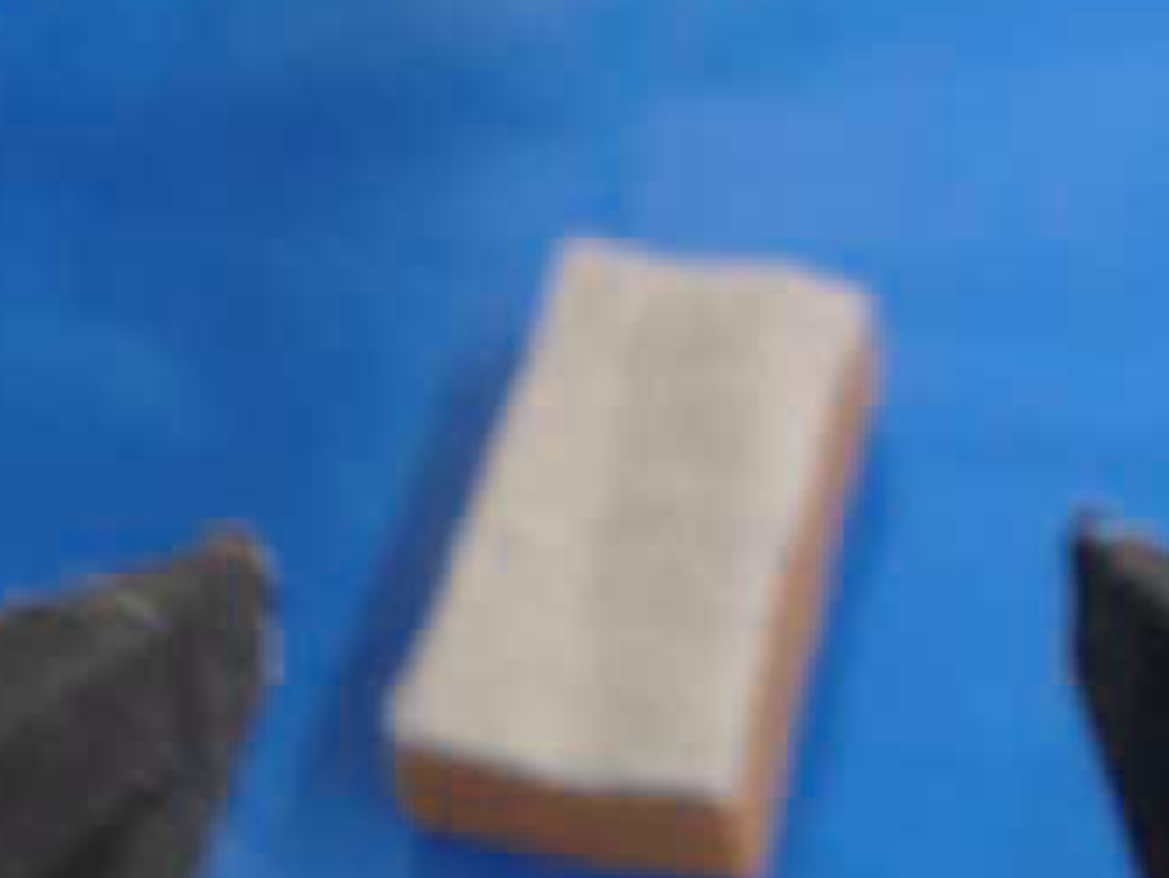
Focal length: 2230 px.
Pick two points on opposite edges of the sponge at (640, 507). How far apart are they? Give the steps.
Physical span ≈ 10.3 cm
Opposite edges: (560, 859), (698, 259)
Apparent span = √((698 - 560)² + (859 - 259)²) = 616 px
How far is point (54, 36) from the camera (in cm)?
49.1
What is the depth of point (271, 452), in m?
0.411
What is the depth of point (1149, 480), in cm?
38.4
